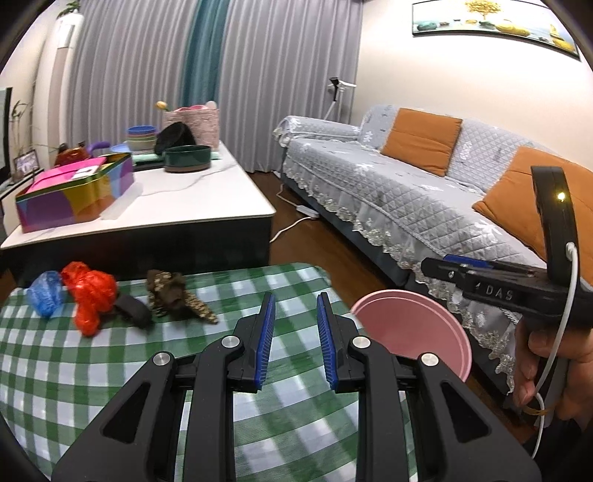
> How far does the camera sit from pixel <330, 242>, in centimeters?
114.4 cm
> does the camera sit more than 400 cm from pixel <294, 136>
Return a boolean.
false
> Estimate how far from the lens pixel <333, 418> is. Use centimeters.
18.4 cm
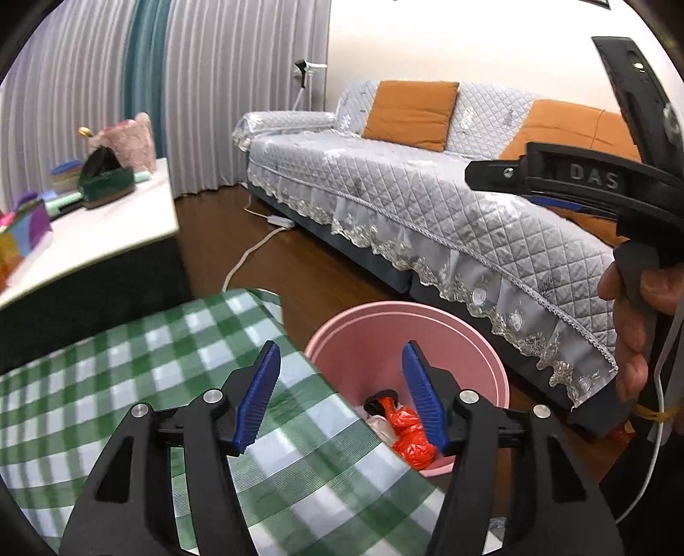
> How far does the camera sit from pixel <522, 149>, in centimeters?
46.6 cm
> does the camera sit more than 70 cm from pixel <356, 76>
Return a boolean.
true
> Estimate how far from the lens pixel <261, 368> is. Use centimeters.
9.4 cm
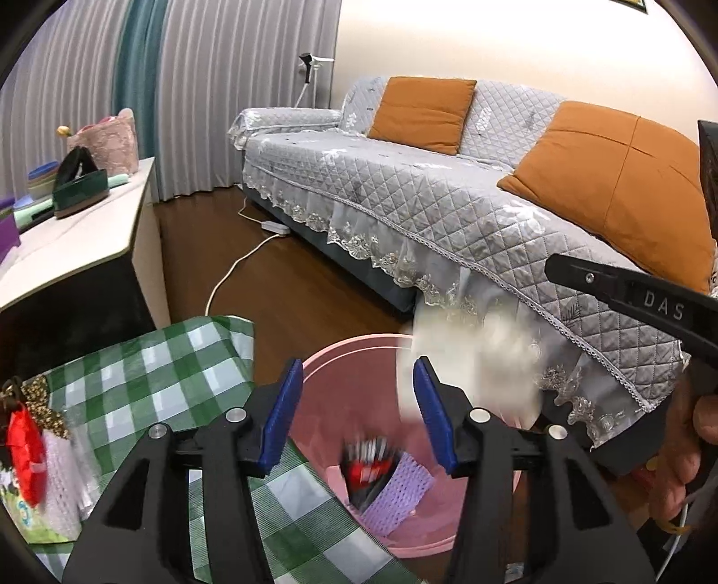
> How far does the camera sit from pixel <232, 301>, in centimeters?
78.3 cm
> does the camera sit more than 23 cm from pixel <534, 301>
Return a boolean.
true
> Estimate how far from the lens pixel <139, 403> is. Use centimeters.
17.1 cm
